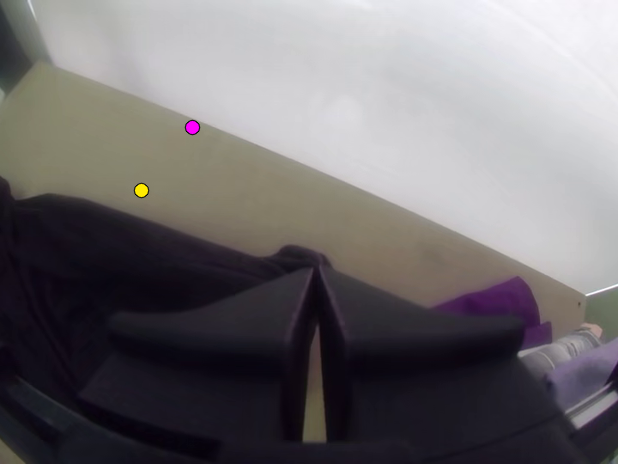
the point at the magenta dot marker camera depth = 34.4 cm.
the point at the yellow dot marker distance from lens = 31.1 cm.
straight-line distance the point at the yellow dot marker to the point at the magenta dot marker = 10.5 cm.
